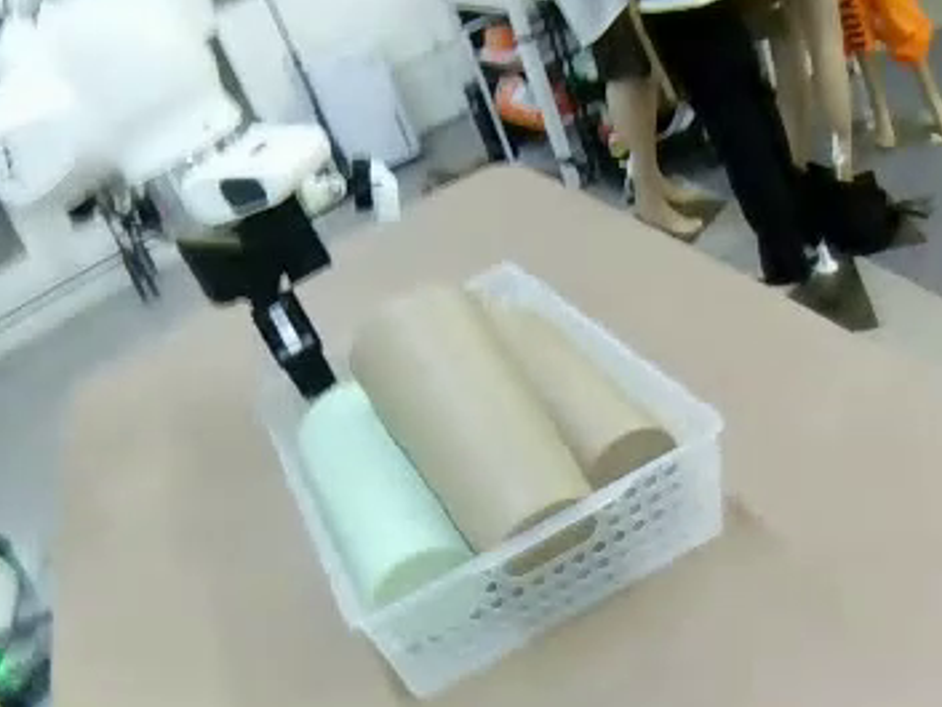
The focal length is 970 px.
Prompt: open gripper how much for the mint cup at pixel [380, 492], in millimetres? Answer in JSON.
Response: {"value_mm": 56}

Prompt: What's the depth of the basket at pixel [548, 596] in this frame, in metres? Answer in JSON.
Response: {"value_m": 0.487}

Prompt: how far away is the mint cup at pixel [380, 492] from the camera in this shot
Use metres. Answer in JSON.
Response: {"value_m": 0.521}

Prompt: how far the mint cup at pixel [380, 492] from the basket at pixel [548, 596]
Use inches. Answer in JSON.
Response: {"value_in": 4.2}

